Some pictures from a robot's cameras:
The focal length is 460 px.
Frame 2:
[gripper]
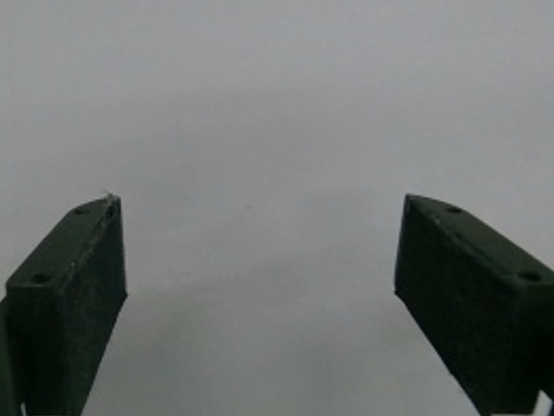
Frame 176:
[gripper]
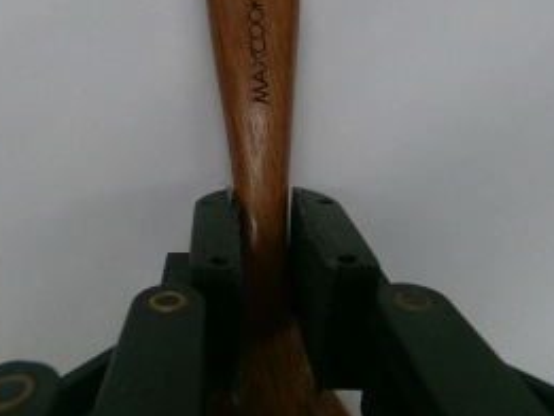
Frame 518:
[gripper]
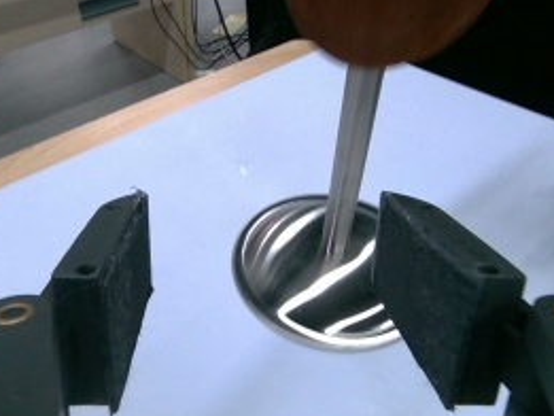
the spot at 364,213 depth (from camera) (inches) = 15.2
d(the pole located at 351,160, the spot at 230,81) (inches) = 13.9
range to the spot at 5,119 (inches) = 62.6
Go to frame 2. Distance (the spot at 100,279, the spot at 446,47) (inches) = 6.9
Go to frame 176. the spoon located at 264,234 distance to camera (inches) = 3.6
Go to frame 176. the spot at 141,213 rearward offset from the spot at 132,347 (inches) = 2.0
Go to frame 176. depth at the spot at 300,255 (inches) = 3.5
